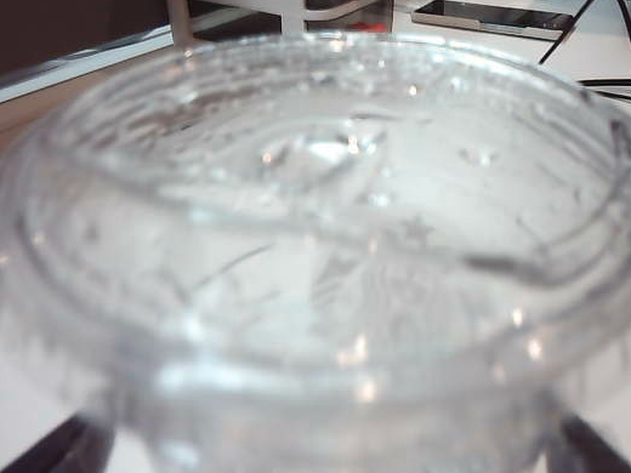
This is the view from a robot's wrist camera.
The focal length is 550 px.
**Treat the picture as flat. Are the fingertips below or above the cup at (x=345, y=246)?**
below

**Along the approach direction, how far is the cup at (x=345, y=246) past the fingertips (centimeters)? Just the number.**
15.8

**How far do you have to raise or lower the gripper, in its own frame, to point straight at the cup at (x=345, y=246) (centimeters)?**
down by 7.1

